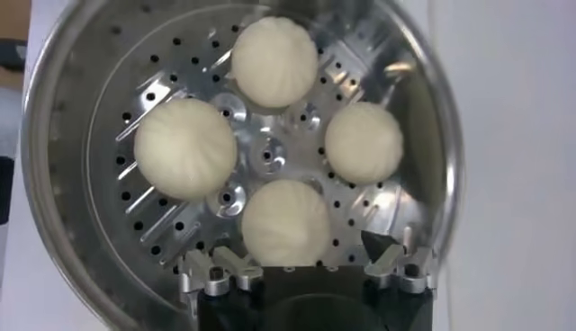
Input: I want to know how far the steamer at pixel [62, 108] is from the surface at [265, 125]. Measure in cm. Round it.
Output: Just about 15 cm.
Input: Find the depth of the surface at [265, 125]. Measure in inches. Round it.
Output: Somewhere near 11 in.
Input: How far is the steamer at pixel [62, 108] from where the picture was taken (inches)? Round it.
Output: Depth: 7 in.
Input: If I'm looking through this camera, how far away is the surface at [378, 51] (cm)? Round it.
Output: Around 28 cm.
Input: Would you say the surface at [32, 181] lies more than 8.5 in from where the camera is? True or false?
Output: false
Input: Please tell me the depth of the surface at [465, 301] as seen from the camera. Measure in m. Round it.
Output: Roughly 0.37 m.
